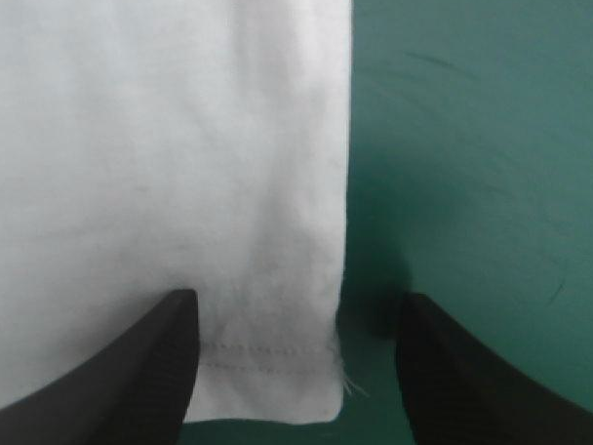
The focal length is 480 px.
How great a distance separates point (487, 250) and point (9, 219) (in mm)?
110

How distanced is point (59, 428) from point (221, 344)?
0.060 meters

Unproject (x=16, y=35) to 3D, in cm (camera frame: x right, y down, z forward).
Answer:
(-5.5, -3.6, 9.3)

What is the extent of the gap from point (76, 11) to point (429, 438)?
110 mm

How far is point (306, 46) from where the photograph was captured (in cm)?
9.6

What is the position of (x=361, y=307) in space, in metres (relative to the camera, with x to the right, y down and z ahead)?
(0.017, 0.022, 0.125)

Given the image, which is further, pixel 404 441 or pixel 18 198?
pixel 404 441

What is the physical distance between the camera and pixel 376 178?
111 mm

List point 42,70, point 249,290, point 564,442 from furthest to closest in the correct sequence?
point 249,290 > point 42,70 > point 564,442

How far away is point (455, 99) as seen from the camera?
4.07 inches

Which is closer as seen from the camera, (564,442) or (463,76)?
(564,442)

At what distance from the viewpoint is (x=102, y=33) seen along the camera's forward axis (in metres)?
0.094

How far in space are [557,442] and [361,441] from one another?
0.083 m

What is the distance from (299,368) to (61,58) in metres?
0.089

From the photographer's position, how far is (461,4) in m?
0.097

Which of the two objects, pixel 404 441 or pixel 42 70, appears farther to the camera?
pixel 404 441

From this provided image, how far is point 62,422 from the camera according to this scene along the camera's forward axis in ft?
0.220

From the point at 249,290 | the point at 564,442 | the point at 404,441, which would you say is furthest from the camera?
the point at 404,441

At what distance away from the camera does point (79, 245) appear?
0.111 metres

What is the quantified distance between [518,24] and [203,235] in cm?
8.2

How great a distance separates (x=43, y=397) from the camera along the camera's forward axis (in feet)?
0.242

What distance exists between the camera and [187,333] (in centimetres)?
11.1

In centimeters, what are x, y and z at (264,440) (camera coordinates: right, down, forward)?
(-0.9, 6.0, 13.7)
